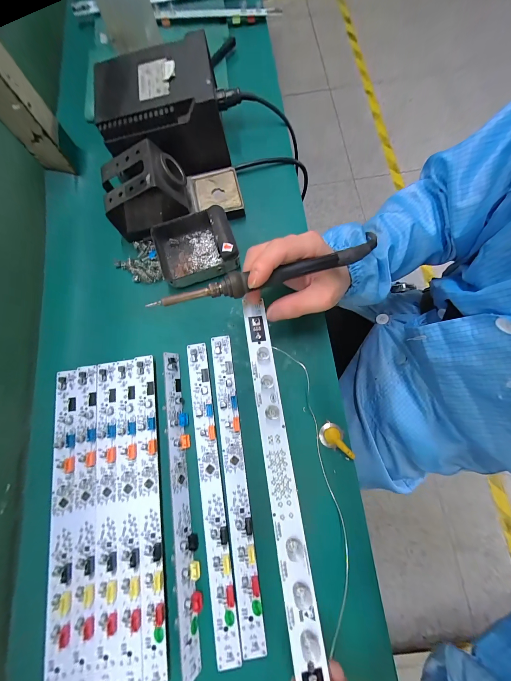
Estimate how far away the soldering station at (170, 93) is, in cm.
31.4
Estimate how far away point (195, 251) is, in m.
0.289
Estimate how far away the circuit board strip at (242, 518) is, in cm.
25.3
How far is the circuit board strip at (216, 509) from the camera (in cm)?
25.3
